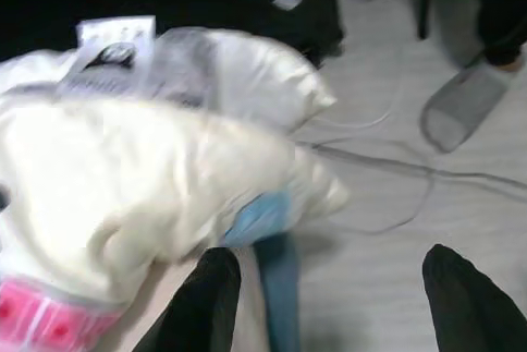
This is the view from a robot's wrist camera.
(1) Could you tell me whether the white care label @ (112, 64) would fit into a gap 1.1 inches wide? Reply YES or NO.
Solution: NO
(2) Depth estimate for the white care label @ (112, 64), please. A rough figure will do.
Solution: About 13 inches from the camera.
